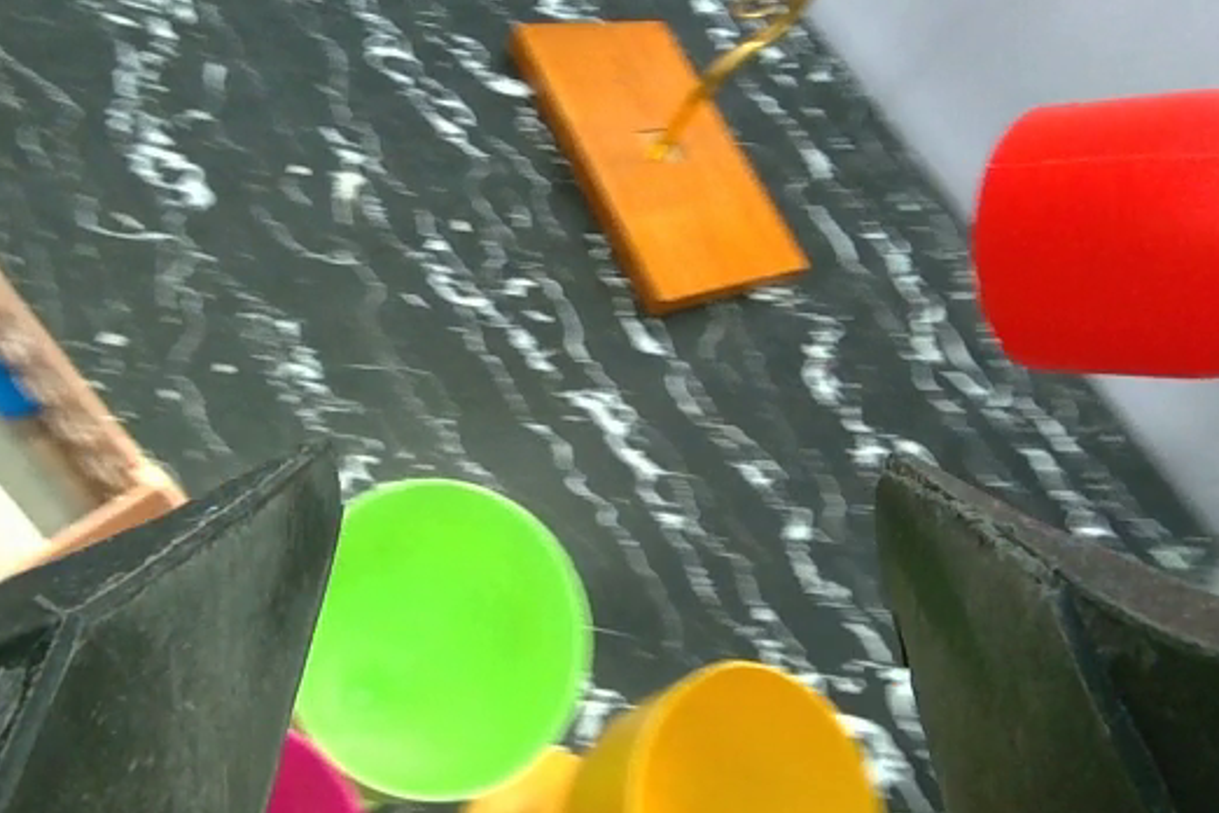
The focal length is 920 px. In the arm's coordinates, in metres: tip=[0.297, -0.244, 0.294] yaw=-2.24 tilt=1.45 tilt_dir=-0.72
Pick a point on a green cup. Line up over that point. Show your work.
Green cup: at (447, 671)
Spot straight below the gripper: (399, 668)
Gap right in the image ≈ 0.013 m
Gap up in the image ≈ 0.000 m
Image right, in the arm's axes = (cos(yaw), sin(yaw)) = (cos(-2.24), sin(-2.24)) = (-0.620, -0.784)
Image up, in the arm's axes = (-sin(yaw), cos(yaw)) = (0.784, -0.620)
Move = gap right · image right + gap up · image up = 0.013 · (-0.620, -0.784) + 0.000 · (0.784, -0.620) = (-0.008, -0.010) m
Target = tip + move = (0.297, -0.244) + (-0.008, -0.010) = (0.289, -0.254) m
Length of the move = √((-0.008)² + (-0.010)²) = 0.013 m
Lined up to begin with (within 0.02 m)? 0.013 < 0.02, so yes
